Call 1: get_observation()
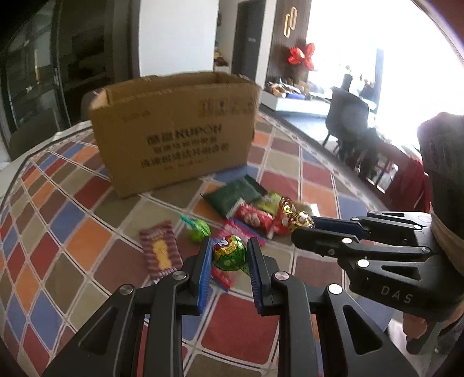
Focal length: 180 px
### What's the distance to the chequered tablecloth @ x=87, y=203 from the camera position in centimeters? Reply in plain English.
23.0 cm or so.

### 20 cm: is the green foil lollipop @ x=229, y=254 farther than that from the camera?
No.

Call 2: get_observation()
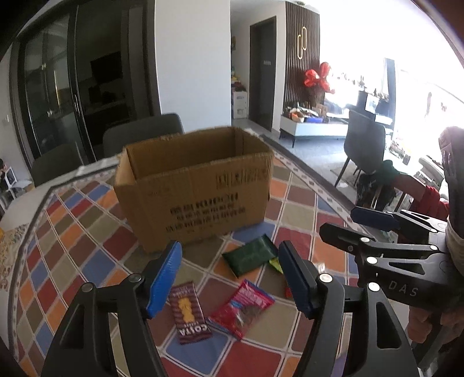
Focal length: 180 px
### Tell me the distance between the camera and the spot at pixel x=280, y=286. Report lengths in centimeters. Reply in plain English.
The camera is 24.0 cm from the spot at pixel x=280, y=286.

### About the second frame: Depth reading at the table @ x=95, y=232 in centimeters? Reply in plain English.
About 31.4 cm from the camera.

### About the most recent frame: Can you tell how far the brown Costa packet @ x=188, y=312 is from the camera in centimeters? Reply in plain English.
It's roughly 20.4 cm from the lens.

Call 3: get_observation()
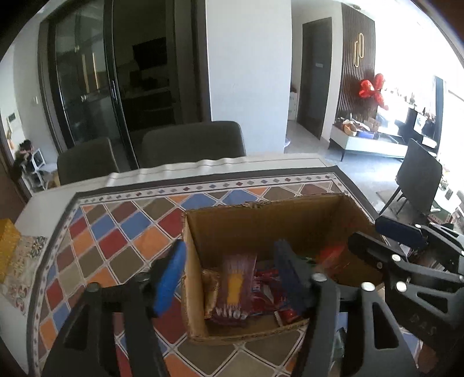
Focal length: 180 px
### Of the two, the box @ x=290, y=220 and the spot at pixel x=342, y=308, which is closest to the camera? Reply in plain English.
That would be the spot at pixel x=342, y=308.

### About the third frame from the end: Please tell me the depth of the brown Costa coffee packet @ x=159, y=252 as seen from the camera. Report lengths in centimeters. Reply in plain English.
18.7 cm.

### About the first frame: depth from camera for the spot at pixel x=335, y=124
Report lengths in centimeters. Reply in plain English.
I'd estimate 120.0 cm.

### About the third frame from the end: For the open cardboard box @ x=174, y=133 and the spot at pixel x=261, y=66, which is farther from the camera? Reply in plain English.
The spot at pixel x=261, y=66 is further.

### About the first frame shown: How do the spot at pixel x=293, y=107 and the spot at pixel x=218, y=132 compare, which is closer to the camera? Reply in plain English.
The spot at pixel x=218, y=132, it seems.

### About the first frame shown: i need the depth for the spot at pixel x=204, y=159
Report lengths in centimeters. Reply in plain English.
Estimated at 26.6 cm.

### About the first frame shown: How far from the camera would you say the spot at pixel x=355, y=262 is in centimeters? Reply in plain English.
Roughly 8.1 cm.

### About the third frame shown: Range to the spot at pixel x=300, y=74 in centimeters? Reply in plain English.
Close to 249.2 cm.

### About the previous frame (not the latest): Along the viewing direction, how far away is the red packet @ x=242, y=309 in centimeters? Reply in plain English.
The red packet @ x=242, y=309 sits about 20.3 cm away.

